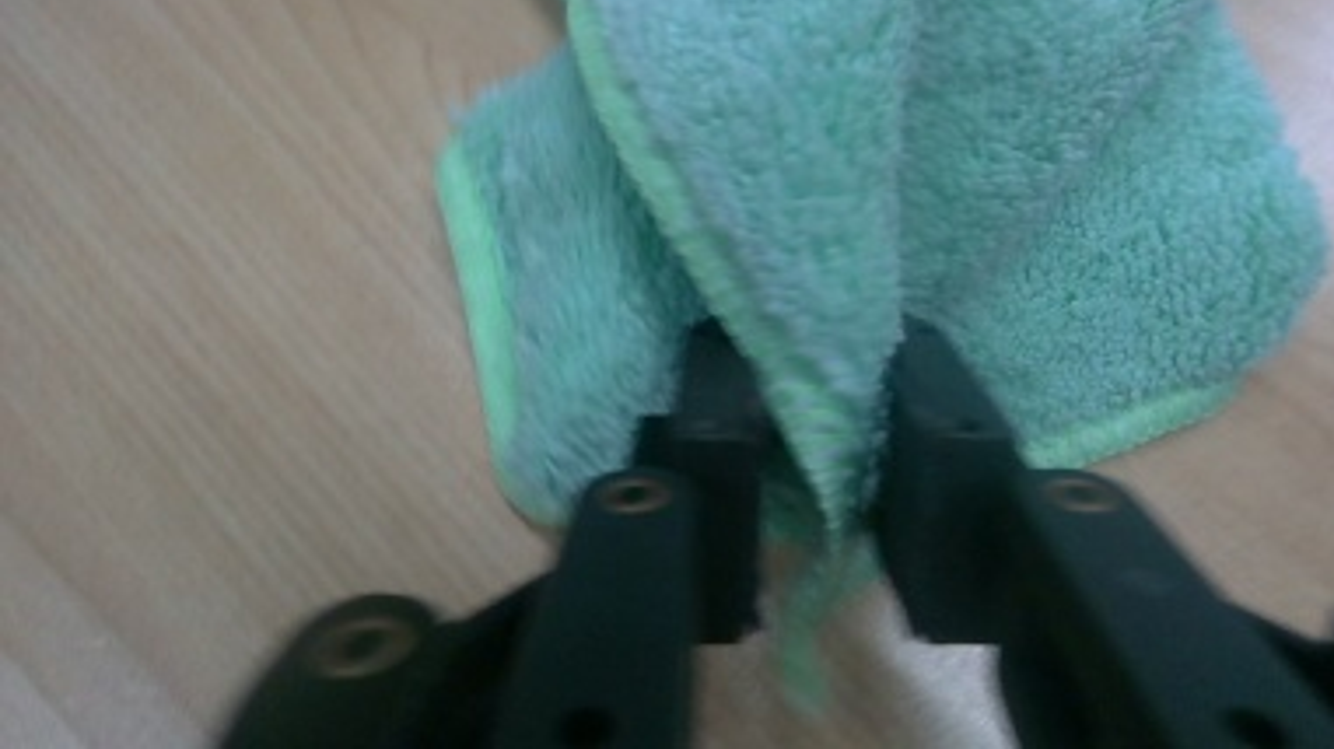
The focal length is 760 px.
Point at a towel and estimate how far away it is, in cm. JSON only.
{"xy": [880, 113], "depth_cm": 9.8}
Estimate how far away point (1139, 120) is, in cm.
11.8
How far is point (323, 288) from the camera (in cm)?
12.8
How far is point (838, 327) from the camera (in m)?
0.091
